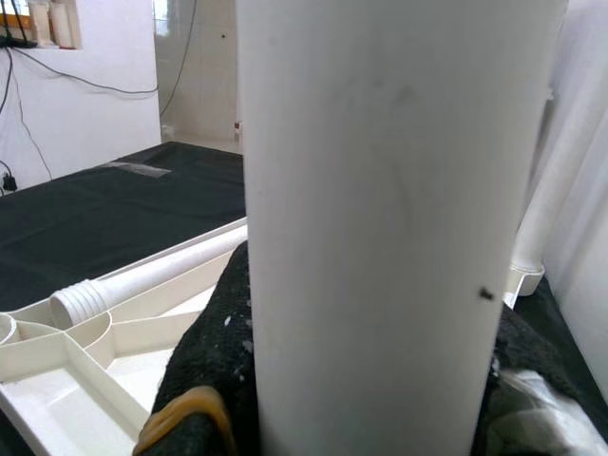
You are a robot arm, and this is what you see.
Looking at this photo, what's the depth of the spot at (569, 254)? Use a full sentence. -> The estimated depth of the spot at (569, 254) from the camera is 450 millimeters.
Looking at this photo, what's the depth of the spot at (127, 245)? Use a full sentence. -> The estimated depth of the spot at (127, 245) from the camera is 499 millimeters.
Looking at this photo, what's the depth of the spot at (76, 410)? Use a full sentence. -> The estimated depth of the spot at (76, 410) from the camera is 259 millimeters.
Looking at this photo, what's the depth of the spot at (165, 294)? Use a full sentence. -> The estimated depth of the spot at (165, 294) from the camera is 392 millimeters.
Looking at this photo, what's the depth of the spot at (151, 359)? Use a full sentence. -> The estimated depth of the spot at (151, 359) from the camera is 323 millimeters.
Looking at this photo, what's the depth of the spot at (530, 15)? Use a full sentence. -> The estimated depth of the spot at (530, 15) from the camera is 46 millimeters.
